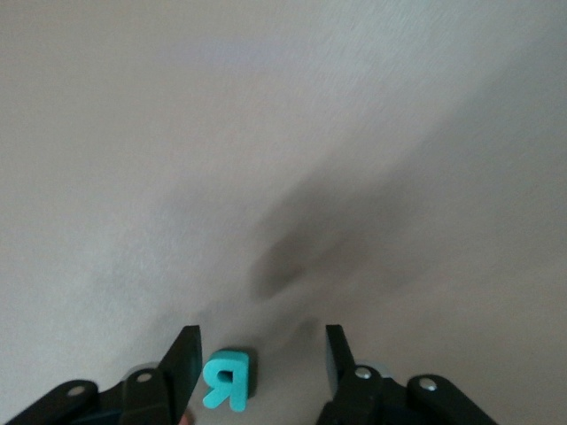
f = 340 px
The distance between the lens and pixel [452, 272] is 18cm.
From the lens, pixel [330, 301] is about 19cm away.
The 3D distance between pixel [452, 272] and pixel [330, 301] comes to 6cm.
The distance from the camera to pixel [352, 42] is 16cm.
